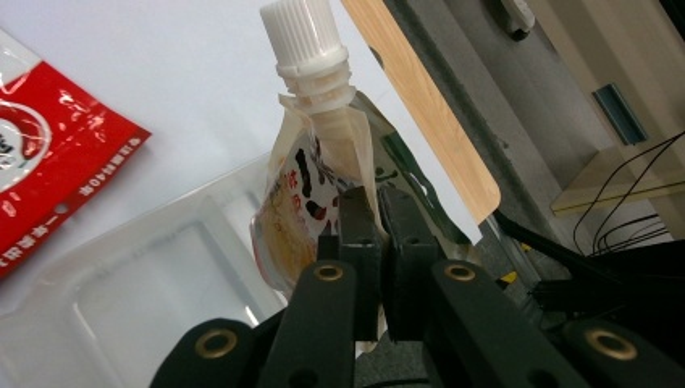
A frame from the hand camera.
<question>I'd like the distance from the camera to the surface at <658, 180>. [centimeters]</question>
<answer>Approximately 111.9 cm</answer>
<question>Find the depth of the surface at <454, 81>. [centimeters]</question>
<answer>Approximately 140.2 cm</answer>
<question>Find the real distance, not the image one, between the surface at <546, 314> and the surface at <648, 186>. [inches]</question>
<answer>Approximately 21.5 in</answer>
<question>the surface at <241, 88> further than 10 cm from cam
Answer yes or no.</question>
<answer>Yes</answer>
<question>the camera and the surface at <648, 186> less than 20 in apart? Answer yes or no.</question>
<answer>No</answer>
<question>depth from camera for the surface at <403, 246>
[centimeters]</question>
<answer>Approximately 7.8 cm</answer>
